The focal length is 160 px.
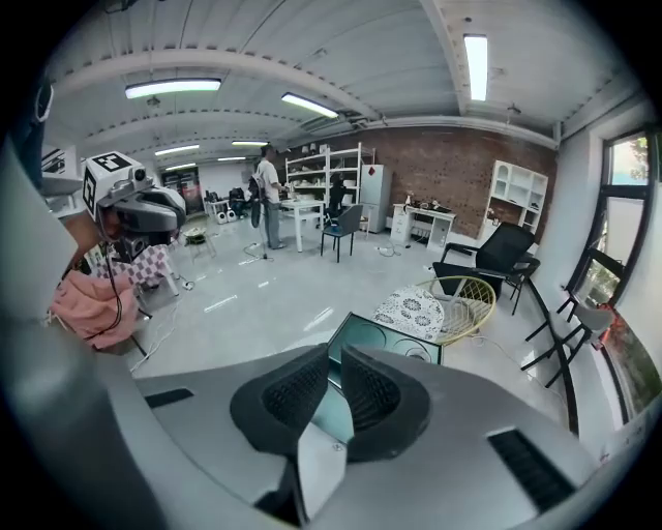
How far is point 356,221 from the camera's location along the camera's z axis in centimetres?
227.5

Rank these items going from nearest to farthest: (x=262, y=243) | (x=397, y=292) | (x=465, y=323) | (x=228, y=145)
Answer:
1. (x=397, y=292)
2. (x=465, y=323)
3. (x=262, y=243)
4. (x=228, y=145)

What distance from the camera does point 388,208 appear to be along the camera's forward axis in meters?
4.054

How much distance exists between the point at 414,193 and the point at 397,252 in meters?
1.812

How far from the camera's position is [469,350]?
109.3 cm

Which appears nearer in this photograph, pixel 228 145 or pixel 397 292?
pixel 397 292

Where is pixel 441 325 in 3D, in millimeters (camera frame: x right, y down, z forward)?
(571, 308, 714)

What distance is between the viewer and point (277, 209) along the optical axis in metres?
2.566

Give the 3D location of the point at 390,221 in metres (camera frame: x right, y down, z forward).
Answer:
(1.580, -1.344, 4.184)

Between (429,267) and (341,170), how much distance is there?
3.343 metres

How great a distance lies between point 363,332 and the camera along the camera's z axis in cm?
40.5

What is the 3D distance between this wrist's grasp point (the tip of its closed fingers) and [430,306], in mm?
945

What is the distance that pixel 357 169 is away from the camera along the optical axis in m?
3.517

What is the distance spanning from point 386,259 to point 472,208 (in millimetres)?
2482

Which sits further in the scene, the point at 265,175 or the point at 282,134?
the point at 282,134

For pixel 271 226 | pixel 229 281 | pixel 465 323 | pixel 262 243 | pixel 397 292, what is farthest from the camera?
pixel 262 243

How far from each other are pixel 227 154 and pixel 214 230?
404.8 cm

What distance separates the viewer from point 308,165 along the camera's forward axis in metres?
4.991

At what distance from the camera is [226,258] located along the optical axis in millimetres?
2536

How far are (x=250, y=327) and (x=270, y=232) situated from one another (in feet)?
6.213

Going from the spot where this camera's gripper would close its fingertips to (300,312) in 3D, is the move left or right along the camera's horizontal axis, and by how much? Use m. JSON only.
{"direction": "left", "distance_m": 0.343}

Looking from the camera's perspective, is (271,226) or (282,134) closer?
(271,226)

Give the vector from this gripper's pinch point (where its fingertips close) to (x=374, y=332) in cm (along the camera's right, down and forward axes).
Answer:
(11.6, 12.3, 29.4)

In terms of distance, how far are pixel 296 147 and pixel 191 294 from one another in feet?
20.152

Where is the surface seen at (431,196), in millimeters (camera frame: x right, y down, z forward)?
(2339, -1741, 3206)

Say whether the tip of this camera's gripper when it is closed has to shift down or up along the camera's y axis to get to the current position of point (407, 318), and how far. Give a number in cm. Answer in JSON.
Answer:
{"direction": "down", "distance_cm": 22.3}

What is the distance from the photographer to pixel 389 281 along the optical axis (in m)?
2.065
